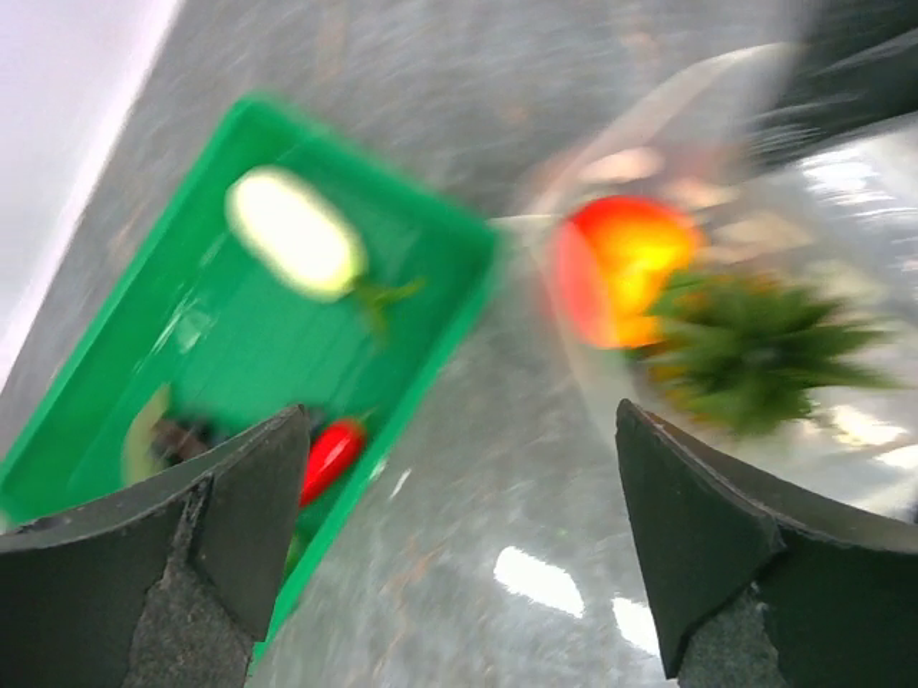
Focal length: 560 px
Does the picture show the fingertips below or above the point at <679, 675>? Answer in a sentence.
The fingertips appear above the point at <679, 675> in the picture.
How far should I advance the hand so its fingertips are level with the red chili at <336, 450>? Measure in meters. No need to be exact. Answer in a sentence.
Ignoring sideways offset, the red chili at <336, 450> is ahead of the fingertips along the gripper's pointing direction by 0.12 meters.
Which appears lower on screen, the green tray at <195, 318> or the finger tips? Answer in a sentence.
The finger tips are lower in the photo.
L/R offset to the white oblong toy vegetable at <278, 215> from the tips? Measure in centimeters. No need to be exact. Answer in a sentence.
The lateral move that lines the hand up with the white oblong toy vegetable at <278, 215> is 14 centimeters to the left.
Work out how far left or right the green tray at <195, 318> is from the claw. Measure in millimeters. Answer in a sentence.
The lateral offset of the green tray at <195, 318> from the gripper fingertips is 226 millimeters to the left.
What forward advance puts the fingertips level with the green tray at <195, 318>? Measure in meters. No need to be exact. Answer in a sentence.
The axial distance from the jaws to the green tray at <195, 318> is 0.24 meters.
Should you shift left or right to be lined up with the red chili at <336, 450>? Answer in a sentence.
In this image, the red chili at <336, 450> sits on the gripper's left.
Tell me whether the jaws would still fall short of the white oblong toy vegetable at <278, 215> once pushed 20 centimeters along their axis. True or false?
true
